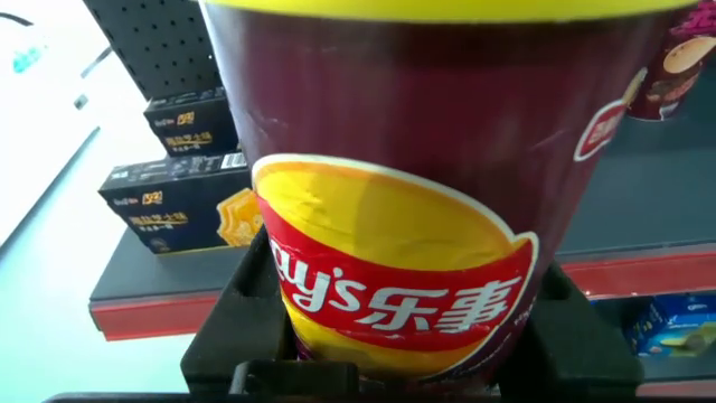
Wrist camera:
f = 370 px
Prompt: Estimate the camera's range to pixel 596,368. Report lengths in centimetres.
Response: 7.7 cm, roughly.

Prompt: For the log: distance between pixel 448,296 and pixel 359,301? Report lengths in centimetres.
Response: Just about 1.6 cm.

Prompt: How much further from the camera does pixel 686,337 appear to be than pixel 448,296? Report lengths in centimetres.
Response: Pixel 686,337 is farther by 53.0 cm.

